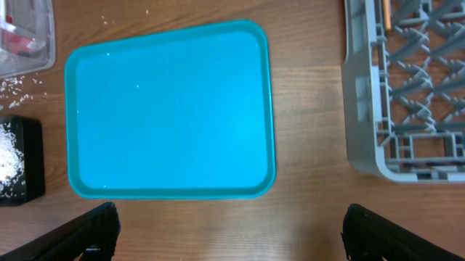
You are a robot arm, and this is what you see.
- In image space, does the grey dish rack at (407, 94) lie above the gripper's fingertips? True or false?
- True.
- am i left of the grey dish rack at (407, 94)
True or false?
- True.
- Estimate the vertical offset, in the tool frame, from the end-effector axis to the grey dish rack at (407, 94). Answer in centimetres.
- Down: 2.7 cm.
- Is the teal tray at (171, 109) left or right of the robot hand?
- Left.
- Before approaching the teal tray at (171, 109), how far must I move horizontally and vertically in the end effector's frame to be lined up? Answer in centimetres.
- Left: 11.3 cm / down: 7.6 cm.
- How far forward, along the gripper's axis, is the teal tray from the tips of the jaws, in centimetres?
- 34.2 cm.
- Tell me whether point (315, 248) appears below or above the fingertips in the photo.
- Below.
